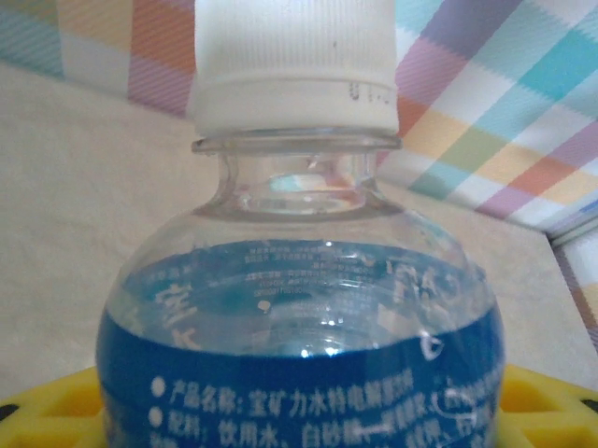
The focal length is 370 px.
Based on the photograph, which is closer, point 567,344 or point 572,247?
point 567,344

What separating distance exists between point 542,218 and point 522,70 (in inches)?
16.76

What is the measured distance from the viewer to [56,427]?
0.187 ft

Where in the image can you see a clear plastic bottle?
(299,309)

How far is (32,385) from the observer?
0.332 m

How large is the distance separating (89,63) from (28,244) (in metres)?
0.275

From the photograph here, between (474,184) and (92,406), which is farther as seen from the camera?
(474,184)

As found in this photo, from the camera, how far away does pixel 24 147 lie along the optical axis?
451mm

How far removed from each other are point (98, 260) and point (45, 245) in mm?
57

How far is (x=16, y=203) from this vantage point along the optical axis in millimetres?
411

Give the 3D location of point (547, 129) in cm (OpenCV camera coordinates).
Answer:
(42.1, -16.0, 60.4)

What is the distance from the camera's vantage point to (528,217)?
0.808 meters

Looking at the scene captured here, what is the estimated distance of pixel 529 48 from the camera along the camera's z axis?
1.607 ft

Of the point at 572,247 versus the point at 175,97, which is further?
the point at 572,247

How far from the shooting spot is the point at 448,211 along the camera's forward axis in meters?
0.731

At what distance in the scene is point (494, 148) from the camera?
2.098ft

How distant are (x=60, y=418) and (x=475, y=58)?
59.2 cm

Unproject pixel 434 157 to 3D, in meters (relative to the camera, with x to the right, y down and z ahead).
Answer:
(0.254, -0.122, 0.657)
